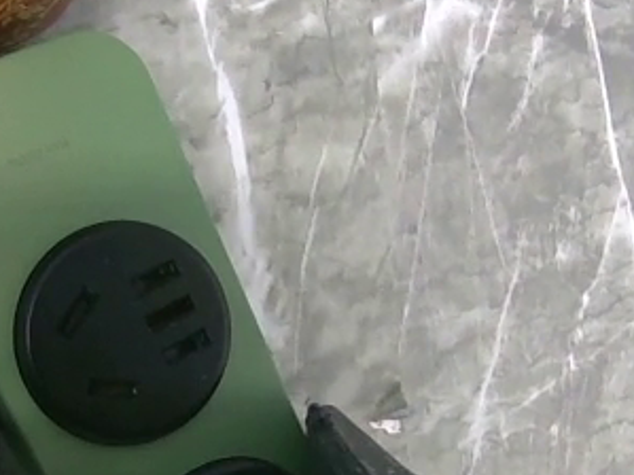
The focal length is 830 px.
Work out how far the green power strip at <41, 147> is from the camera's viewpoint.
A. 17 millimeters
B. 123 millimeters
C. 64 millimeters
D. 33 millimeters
B
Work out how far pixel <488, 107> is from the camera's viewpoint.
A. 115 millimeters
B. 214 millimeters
B
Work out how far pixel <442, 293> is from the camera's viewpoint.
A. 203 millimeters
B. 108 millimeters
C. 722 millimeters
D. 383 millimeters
A
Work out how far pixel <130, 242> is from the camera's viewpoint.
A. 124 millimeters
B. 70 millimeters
A
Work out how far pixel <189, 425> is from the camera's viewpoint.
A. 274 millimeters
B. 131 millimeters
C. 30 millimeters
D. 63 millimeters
B
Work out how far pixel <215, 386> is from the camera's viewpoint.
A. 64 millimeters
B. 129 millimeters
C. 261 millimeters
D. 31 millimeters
B
